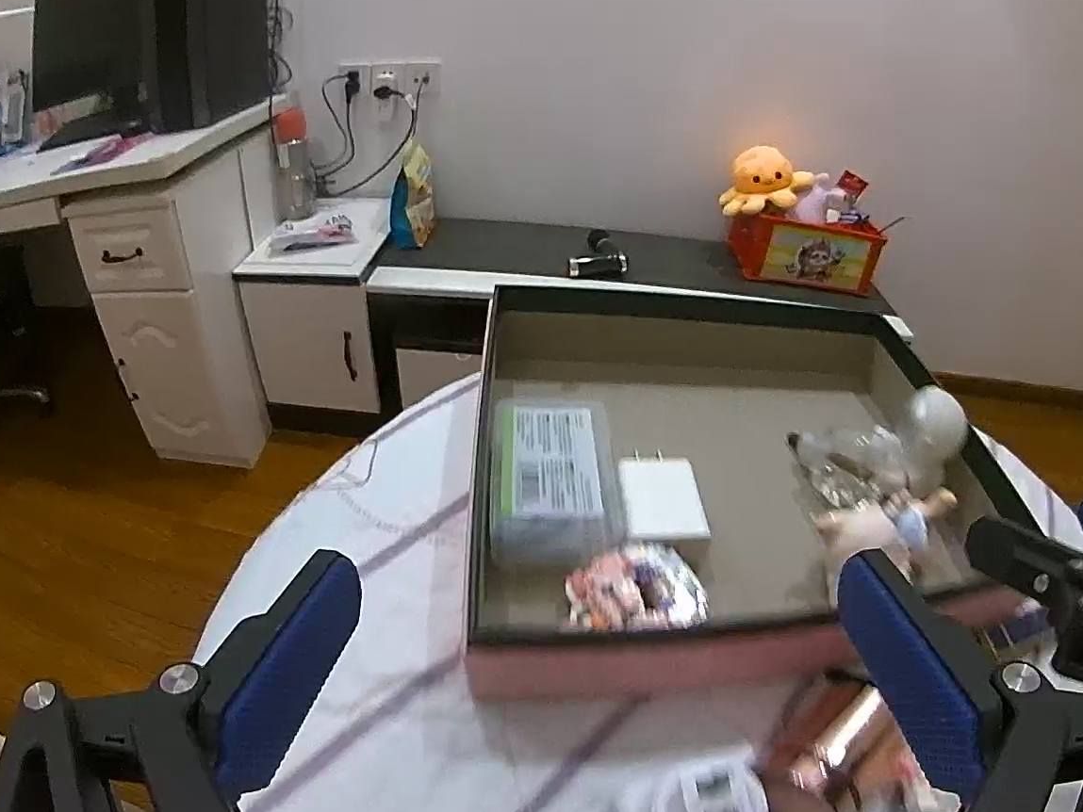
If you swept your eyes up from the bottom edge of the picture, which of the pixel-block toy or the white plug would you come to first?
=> the white plug
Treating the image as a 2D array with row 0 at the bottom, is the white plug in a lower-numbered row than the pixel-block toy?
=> yes
